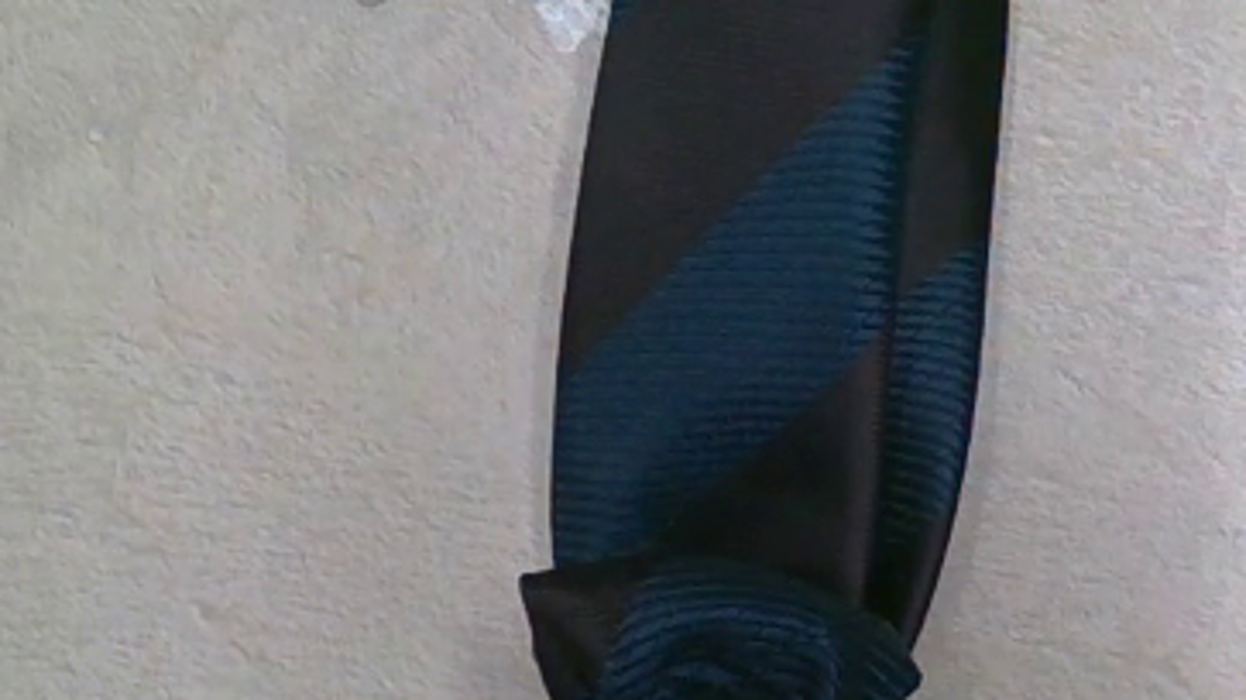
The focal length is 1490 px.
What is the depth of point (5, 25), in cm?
15.7
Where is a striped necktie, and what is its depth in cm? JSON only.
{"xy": [787, 166], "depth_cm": 13.9}
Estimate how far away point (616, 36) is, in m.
0.142
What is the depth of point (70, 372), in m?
0.157
